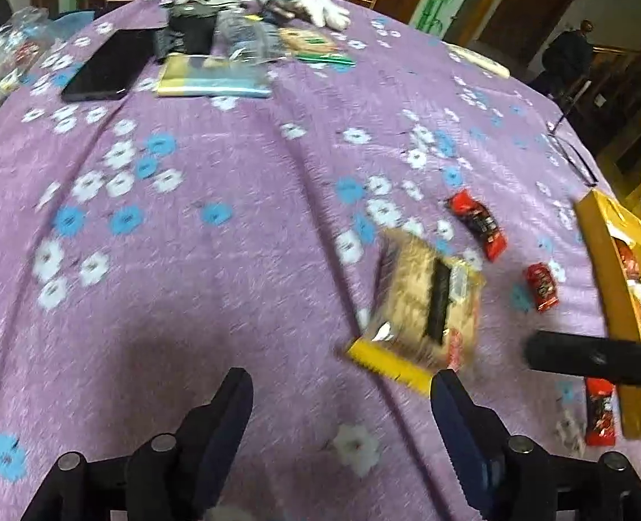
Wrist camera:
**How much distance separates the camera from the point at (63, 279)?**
15.9 cm

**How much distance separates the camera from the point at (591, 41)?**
191.9 cm

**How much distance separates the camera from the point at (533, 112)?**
51.9 cm

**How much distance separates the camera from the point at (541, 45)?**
336.4 cm

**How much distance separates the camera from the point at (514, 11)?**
316.2 cm

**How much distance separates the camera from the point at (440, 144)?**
33.1 cm

